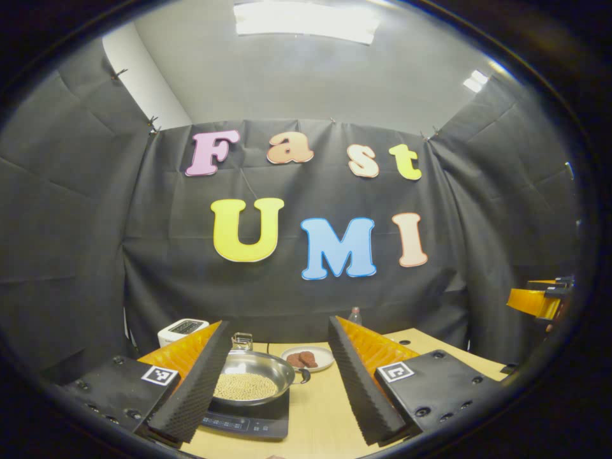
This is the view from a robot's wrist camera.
<question>Camera distance of the white toaster at (x=182, y=330)? Report lengths in cm.</question>
<answer>~55.2 cm</answer>
<question>Distance between the white toaster at (x=182, y=330) and the spot at (x=441, y=182) please
Report lengths in cm.</question>
<answer>~169.0 cm</answer>
<question>Of the spot at (x=241, y=104) and the spot at (x=346, y=308), which lies nearer to the camera?</question>
<answer>The spot at (x=346, y=308)</answer>
<question>Camera-to-spot at (x=245, y=192) range? Report lengths in cm.</question>
<answer>~98.3 cm</answer>
<question>Distance of the spot at (x=211, y=136) from the lens? Report lengths in cm.</question>
<answer>~104.3 cm</answer>
<question>Compute the depth of the spot at (x=290, y=214) in camera coordinates. Report lengths in cm.</question>
<answer>~99.6 cm</answer>
<question>I'm wondering how far the spot at (x=346, y=308) is from the spot at (x=420, y=187). Report lengths in cm.</question>
<answer>~94.9 cm</answer>
